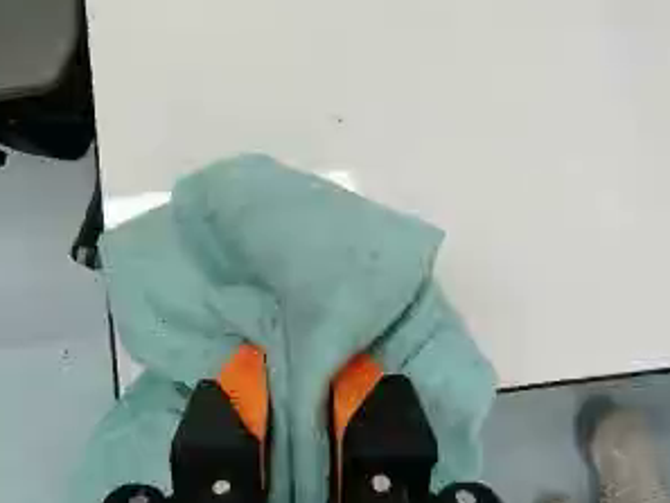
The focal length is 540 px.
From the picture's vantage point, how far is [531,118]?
0.984 feet

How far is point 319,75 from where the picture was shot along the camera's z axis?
30.3cm

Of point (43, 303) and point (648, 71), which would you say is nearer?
point (648, 71)

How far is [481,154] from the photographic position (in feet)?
0.974

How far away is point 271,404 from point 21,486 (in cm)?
113.7

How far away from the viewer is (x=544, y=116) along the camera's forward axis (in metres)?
0.300

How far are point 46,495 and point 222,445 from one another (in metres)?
1.137

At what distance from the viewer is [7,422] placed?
1.033 m

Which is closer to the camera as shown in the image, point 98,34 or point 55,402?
point 98,34

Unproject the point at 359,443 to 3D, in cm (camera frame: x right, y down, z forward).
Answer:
(0.6, 5.1, 14.1)

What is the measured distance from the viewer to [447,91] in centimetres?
30.2

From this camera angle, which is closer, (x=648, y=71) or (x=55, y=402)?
(x=648, y=71)

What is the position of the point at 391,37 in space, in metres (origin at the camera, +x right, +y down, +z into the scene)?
(0.031, -0.118, 0.305)

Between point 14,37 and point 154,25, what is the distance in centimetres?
8.2

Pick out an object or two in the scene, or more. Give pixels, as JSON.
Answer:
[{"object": "green towel", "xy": [298, 258]}]

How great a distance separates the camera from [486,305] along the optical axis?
0.938 feet

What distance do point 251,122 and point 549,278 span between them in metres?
0.179

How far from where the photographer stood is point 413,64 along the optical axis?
30.3 centimetres
